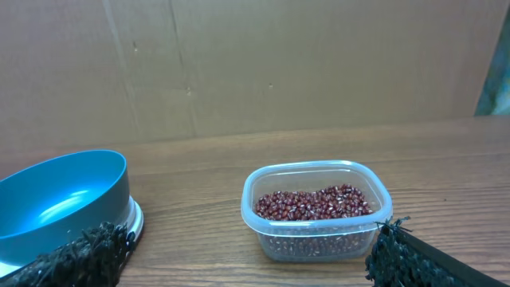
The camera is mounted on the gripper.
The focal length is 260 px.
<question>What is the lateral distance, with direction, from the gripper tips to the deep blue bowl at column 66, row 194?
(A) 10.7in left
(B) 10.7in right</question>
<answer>(A) 10.7in left</answer>
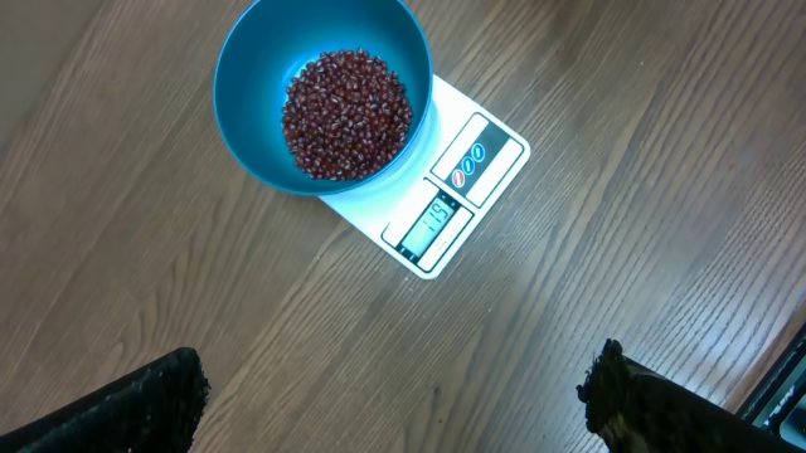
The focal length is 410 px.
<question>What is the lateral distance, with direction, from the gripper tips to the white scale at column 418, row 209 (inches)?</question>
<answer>0.5in right</answer>
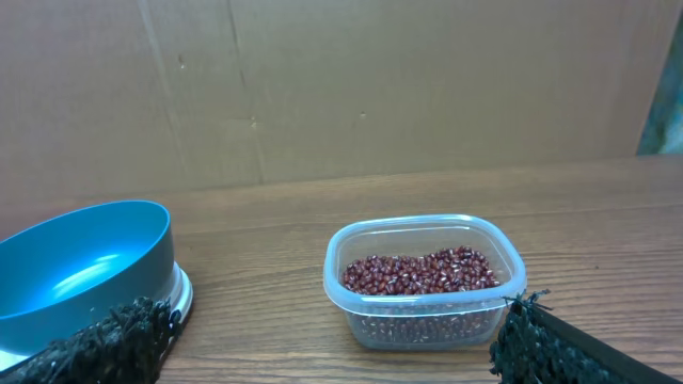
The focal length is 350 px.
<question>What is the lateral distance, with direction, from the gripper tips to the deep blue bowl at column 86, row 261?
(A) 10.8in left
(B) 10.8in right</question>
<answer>(A) 10.8in left</answer>
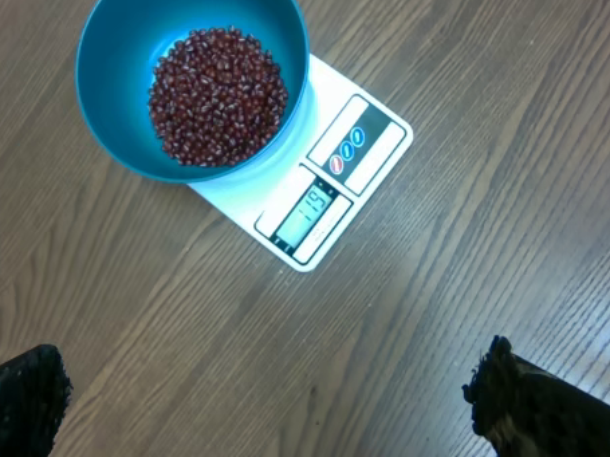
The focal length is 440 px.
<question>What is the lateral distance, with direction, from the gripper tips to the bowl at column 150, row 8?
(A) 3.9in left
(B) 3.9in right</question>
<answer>(A) 3.9in left</answer>
